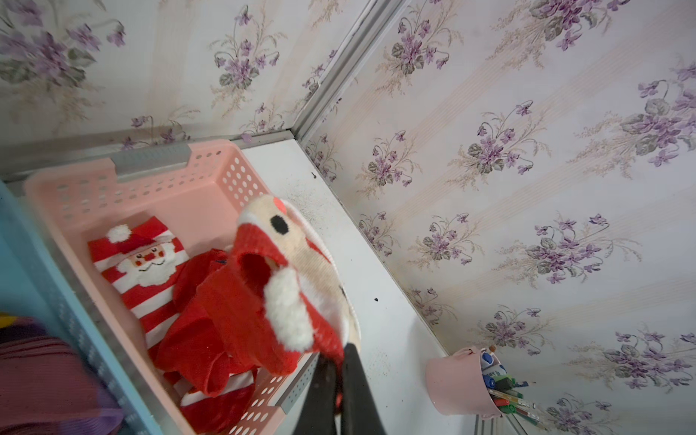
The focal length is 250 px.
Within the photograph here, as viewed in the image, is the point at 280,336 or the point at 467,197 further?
the point at 467,197

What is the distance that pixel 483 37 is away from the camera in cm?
42.6

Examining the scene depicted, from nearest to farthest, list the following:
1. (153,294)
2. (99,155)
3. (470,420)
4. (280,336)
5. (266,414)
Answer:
(280,336)
(266,414)
(153,294)
(99,155)
(470,420)

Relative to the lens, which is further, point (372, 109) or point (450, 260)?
point (450, 260)

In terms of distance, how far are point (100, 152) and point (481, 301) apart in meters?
0.74

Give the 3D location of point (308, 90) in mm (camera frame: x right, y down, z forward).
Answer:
(-90, -265, 553)

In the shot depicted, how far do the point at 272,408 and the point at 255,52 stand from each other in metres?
0.44

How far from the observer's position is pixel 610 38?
366mm

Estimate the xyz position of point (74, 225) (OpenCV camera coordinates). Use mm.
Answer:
(-288, 8, 254)

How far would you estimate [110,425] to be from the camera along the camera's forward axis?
0.671 feet

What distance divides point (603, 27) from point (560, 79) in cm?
6.9

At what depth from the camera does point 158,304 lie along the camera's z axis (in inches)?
10.60

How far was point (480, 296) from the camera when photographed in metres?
0.59

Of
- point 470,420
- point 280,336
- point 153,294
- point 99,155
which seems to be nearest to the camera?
point 280,336

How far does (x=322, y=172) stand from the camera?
2.222 feet

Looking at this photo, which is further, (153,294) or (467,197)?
(467,197)

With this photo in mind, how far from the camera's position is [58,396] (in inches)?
7.13

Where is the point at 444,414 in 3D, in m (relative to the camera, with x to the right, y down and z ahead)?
(0.184, 0.356, 0.497)

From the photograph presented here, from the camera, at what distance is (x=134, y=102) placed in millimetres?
313

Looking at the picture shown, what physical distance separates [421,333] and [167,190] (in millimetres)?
542

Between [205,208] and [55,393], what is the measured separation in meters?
0.23

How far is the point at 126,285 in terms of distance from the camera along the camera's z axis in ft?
0.84

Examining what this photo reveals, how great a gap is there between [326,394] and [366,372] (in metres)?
0.41
